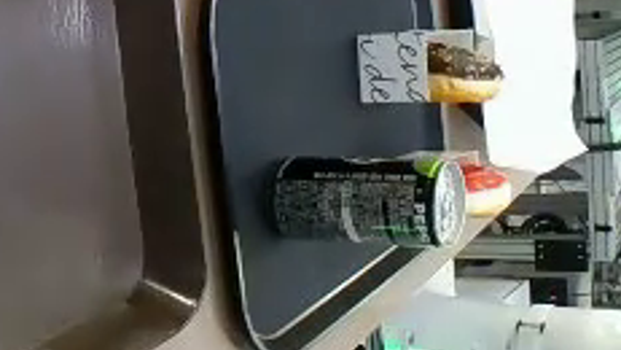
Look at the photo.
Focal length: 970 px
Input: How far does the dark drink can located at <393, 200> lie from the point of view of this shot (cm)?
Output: 59.7
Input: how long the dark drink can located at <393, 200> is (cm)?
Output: 12.1
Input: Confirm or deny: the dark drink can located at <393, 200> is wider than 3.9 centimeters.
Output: Yes
